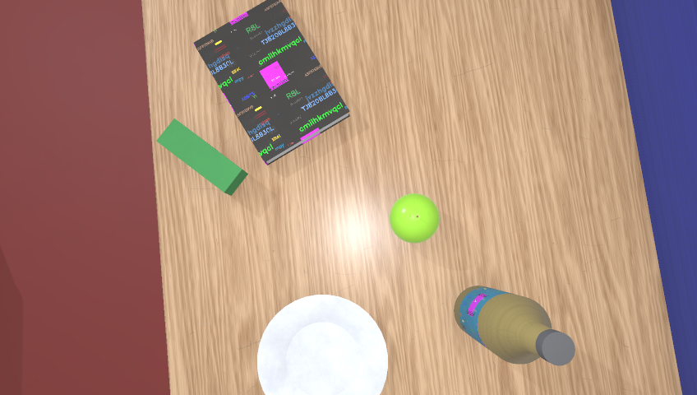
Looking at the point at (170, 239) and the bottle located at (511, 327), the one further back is the point at (170, 239).
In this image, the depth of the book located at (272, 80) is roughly 776 mm.
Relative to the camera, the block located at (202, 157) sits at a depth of 748 mm.
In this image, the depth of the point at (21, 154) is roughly 1461 mm.
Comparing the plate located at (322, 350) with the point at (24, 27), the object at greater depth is the point at (24, 27).
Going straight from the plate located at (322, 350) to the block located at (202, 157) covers 337 mm.
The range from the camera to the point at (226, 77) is 778 mm.
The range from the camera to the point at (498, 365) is 749 mm.
